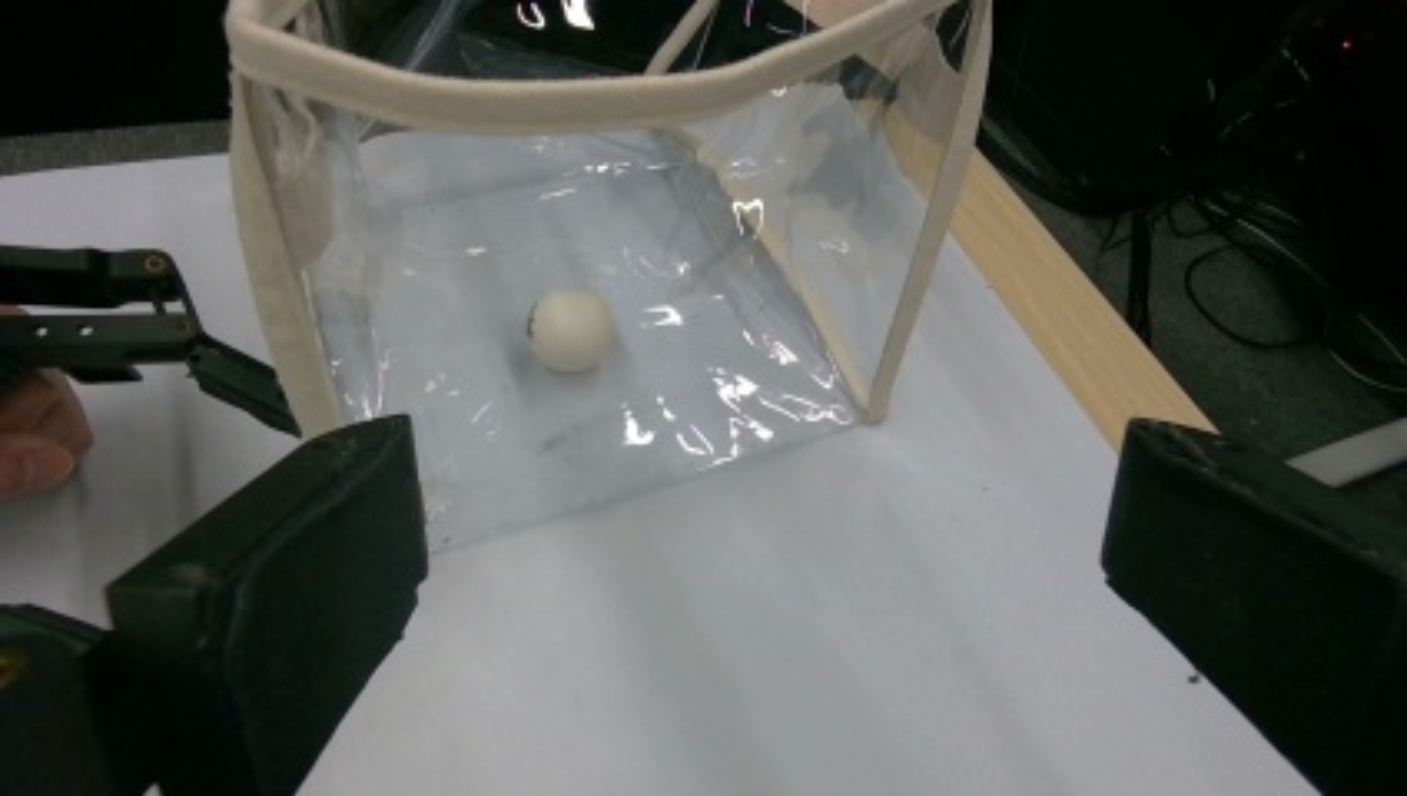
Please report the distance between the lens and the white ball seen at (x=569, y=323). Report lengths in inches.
About 13.8 in from the camera.

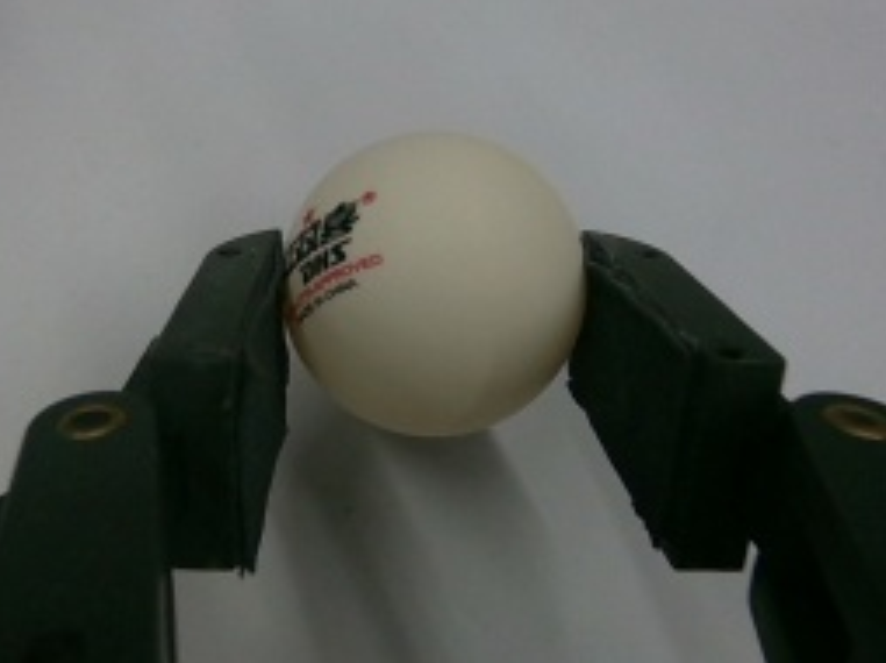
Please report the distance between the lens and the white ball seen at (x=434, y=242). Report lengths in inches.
About 2.8 in from the camera.

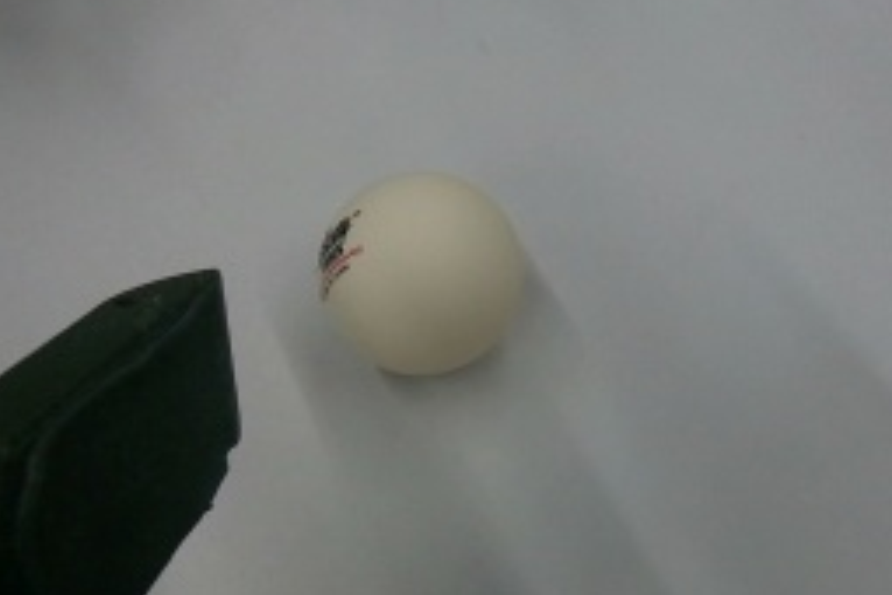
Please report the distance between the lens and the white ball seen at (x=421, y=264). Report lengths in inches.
About 5.2 in from the camera.

